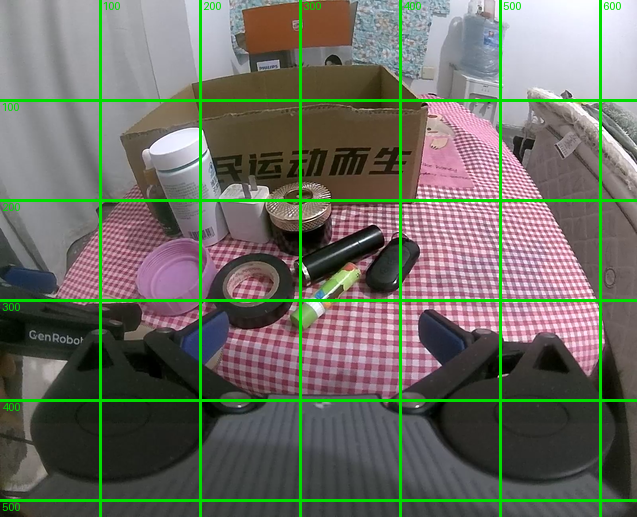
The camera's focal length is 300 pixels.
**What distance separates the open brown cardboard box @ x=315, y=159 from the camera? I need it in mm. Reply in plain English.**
Looks like 237 mm.

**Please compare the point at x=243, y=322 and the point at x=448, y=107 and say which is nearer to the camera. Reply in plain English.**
Pretty sure it's the point at x=243, y=322.

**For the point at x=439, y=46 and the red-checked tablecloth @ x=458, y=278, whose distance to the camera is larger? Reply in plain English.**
Farther: the point at x=439, y=46

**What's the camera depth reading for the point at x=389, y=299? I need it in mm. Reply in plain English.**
Somewhere near 205 mm.

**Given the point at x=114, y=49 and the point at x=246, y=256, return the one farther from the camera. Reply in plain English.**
My answer is the point at x=114, y=49.

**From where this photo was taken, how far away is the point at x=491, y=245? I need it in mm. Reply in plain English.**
Approximately 239 mm.

